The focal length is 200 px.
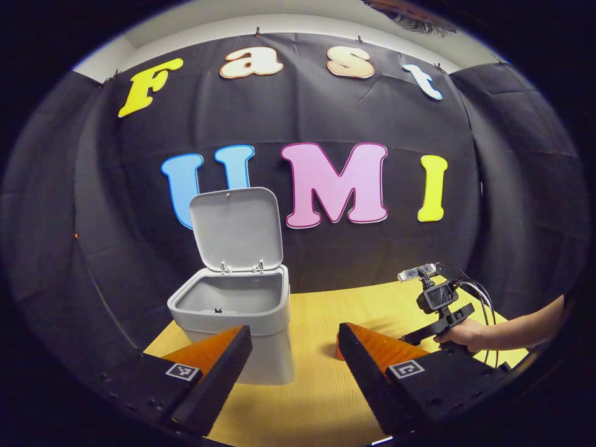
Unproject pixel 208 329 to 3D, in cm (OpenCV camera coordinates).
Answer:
(-13.6, 18.4, 24.2)

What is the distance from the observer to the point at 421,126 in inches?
22.34

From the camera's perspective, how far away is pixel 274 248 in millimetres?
425

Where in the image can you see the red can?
(338,353)

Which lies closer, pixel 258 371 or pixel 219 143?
pixel 258 371

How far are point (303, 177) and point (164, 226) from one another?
551 mm

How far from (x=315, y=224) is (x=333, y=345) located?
44.5 cm

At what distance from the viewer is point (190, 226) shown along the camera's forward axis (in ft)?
2.062

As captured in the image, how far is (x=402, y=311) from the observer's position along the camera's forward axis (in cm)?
56.2

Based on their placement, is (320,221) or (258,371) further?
(320,221)

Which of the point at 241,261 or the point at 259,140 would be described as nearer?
the point at 241,261

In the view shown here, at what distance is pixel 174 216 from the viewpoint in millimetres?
617

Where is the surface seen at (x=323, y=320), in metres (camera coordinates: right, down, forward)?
(0.088, 0.365, 0.587)

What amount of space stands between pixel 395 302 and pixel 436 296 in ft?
1.359

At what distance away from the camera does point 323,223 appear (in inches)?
26.43

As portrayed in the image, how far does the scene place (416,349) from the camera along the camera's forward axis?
0.076 meters

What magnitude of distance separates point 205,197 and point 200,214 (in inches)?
1.65

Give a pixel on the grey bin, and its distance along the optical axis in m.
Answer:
[235,317], 0.237 m

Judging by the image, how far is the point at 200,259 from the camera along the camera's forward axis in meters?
0.665
